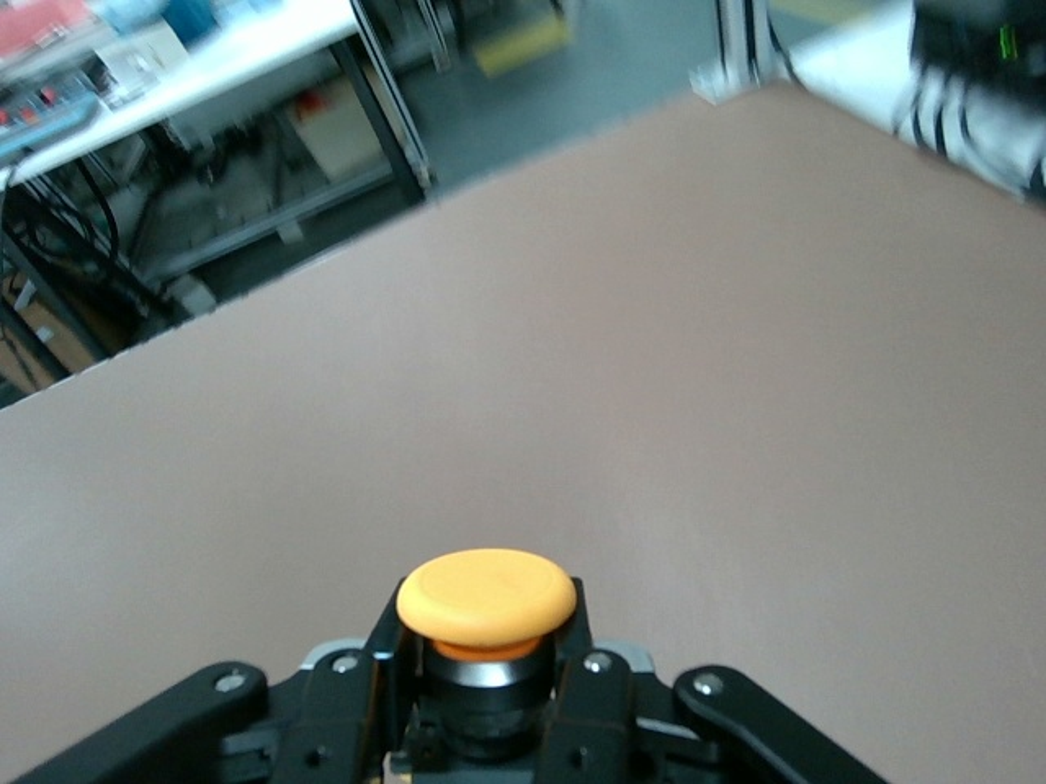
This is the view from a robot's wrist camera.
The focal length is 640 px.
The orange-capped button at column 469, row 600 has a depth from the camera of 129 millimeters.
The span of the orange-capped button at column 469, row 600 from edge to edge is 38 millimeters.
